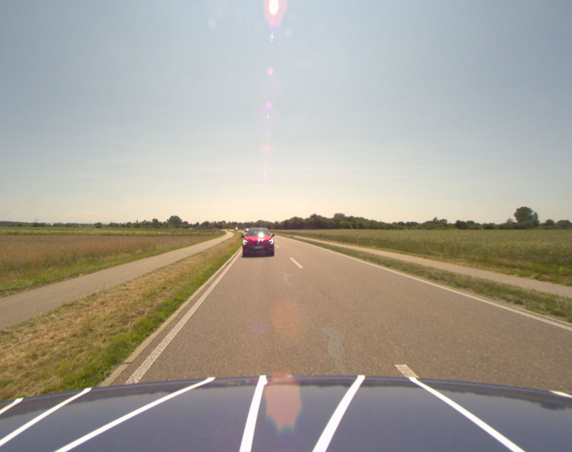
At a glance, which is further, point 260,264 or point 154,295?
point 260,264

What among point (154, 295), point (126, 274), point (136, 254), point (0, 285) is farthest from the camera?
point (136, 254)

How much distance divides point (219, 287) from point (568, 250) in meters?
18.1

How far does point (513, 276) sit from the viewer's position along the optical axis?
42.6 ft

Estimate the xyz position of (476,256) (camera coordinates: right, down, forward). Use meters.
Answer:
(11.21, 1.84, 18.36)

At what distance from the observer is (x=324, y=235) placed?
167 feet

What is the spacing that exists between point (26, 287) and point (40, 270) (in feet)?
10.5

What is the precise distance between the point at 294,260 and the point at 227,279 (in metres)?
5.77

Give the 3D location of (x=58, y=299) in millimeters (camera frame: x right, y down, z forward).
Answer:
(-6776, 2192, 8082)

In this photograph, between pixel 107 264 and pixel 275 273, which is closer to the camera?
pixel 275 273

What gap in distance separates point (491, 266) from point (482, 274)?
6.44ft

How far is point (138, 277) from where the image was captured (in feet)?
38.5

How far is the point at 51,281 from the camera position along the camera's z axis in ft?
33.9

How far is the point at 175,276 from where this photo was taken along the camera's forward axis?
10229 mm

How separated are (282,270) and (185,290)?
4587 mm

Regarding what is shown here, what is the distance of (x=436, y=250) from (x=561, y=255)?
6917 mm

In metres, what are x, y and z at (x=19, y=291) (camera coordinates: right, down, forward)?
(-8.62, 2.11, 8.69)

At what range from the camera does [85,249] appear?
15.5 metres

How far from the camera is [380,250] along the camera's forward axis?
87.0 feet

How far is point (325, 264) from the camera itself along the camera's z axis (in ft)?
42.5

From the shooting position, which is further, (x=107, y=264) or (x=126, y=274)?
(x=107, y=264)

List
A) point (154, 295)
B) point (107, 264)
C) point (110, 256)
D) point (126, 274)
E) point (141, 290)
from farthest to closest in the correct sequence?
1. point (110, 256)
2. point (107, 264)
3. point (126, 274)
4. point (141, 290)
5. point (154, 295)

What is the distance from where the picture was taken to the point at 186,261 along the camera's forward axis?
16.6 meters
